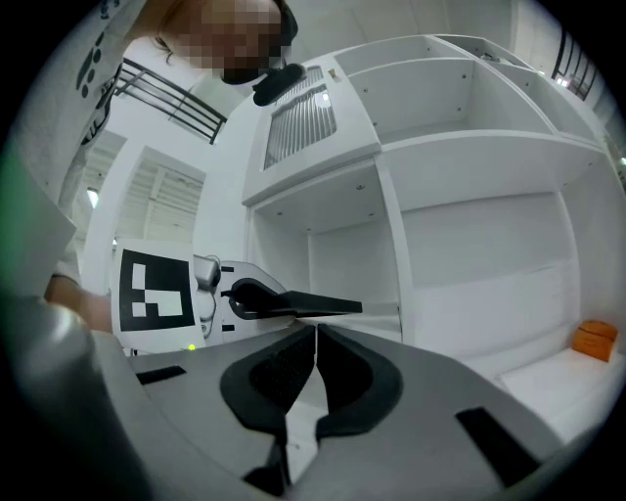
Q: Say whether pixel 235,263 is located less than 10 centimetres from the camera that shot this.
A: no
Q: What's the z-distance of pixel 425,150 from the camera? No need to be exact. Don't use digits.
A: seventeen centimetres
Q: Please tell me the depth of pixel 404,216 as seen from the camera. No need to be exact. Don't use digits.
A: thirty-nine centimetres
